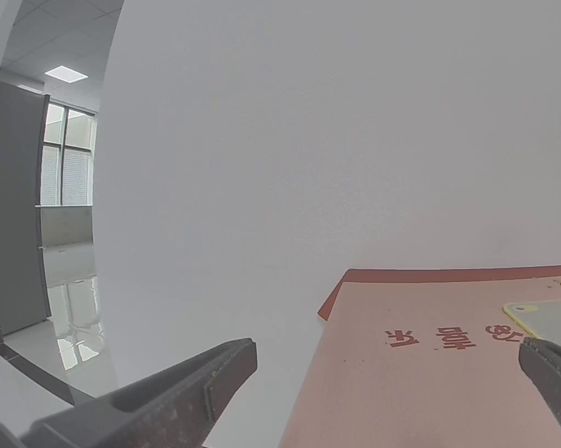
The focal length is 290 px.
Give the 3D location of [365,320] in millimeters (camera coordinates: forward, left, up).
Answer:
(376, -111, -135)

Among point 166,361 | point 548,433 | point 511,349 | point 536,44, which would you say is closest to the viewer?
point 548,433

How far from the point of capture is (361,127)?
65.4 centimetres

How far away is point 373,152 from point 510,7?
59.3 centimetres

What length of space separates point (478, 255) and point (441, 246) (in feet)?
0.333

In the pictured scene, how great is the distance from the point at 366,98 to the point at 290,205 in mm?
328

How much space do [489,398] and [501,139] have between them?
63.5 cm

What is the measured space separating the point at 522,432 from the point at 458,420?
0.165 ft

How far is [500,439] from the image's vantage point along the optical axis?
0.441 ft

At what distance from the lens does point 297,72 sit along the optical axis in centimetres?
68.9

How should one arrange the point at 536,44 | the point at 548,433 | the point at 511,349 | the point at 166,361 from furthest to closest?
the point at 166,361 > the point at 536,44 > the point at 511,349 > the point at 548,433

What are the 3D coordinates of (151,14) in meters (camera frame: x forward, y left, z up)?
(0.823, 0.480, 0.665)

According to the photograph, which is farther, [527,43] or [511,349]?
[527,43]

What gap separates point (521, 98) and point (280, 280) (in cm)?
79.8

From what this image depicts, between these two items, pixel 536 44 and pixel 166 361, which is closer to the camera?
pixel 536 44

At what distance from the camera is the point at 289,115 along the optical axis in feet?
2.314

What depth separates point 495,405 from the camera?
0.546 feet

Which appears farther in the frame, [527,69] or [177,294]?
[177,294]

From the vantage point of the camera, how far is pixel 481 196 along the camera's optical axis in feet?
1.883

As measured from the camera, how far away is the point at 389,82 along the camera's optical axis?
2.034 ft

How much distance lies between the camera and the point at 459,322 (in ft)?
1.048

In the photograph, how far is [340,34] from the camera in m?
0.645

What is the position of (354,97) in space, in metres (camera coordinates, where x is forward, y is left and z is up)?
(0.651, -0.169, 0.315)
